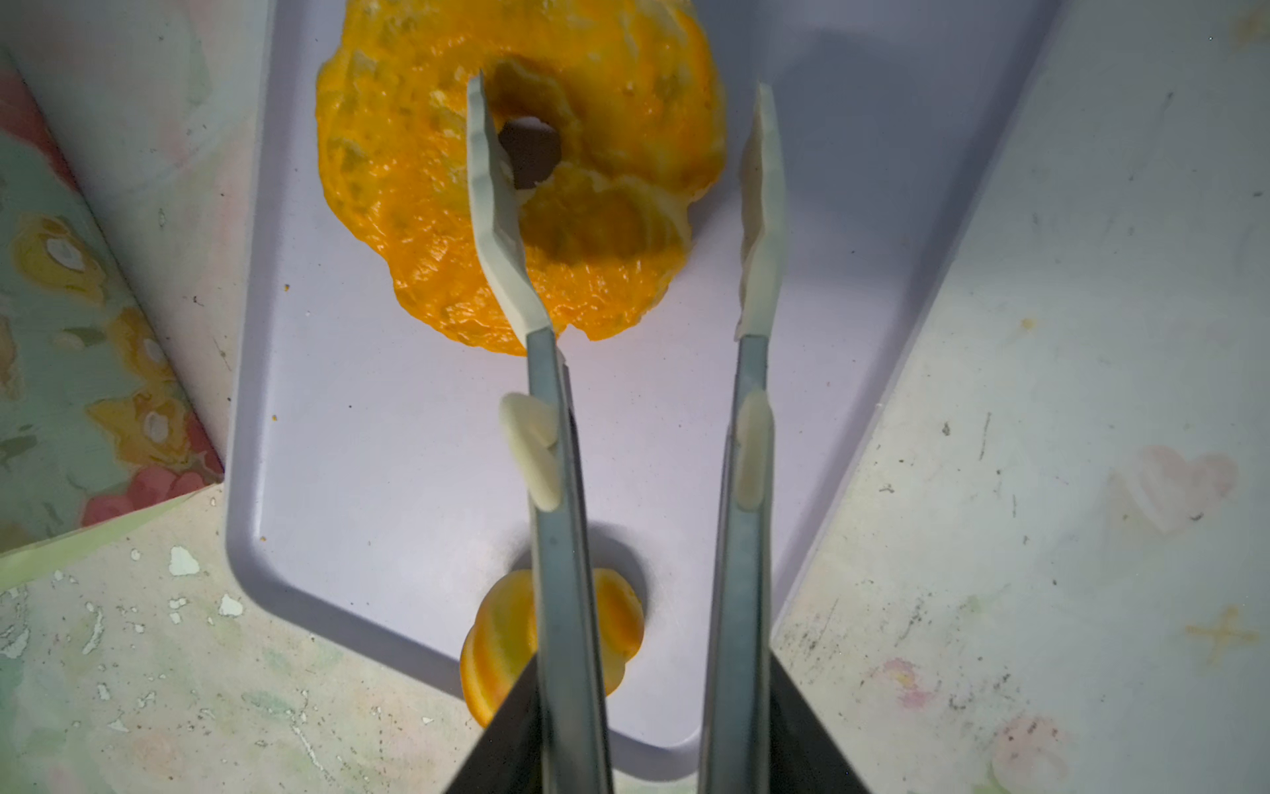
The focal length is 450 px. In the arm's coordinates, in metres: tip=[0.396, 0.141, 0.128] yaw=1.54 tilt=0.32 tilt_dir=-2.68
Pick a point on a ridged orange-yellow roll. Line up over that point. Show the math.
Ridged orange-yellow roll: at (606, 67)
Where the gripper would land: (679, 489)
Error right in the picture ≈ -0.017 m
Error up in the picture ≈ 0.135 m
Picture right, in the arm's axes = (cos(yaw), sin(yaw)) = (cos(1.54), sin(1.54)) = (0.031, 1.000)
Picture up, in the arm's axes = (-sin(yaw), cos(yaw)) = (-1.000, 0.031)
Move = error right × picture right + error up × picture up = -0.017 × (0.031, 1.000) + 0.135 × (-1.000, 0.031) = (-0.136, -0.013) m
Goal = tip + move = (0.396, 0.141) + (-0.136, -0.013) = (0.260, 0.128) m
Distance to move = √((-0.136)² + (-0.013)²) = 0.137 m
Lined up before the move (within 0.02 m)? 0.137 ≥ 0.02, so no
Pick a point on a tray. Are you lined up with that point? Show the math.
Tray: at (377, 491)
Where the gripper would land: (679, 489)
Error right in the picture ≈ -0.150 m
Error up in the picture ≈ -0.009 m
Picture right, in the arm's axes = (cos(yaw), sin(yaw)) = (cos(1.54), sin(1.54)) = (0.031, 1.000)
Picture up, in the arm's axes = (-sin(yaw), cos(yaw)) = (-1.000, 0.031)
Move = error right × picture right + error up × picture up = -0.150 × (0.031, 1.000) + (-0.009) × (-1.000, 0.031) = (0.004, -0.150) m
Goal = tip + move = (0.396, 0.141) + (0.004, -0.150) = (0.400, -0.009) m
Distance to move = √(0.004² + (-0.150)²) = 0.150 m
Lined up (within 0.02 m)? 0.150 ≥ 0.02, so no
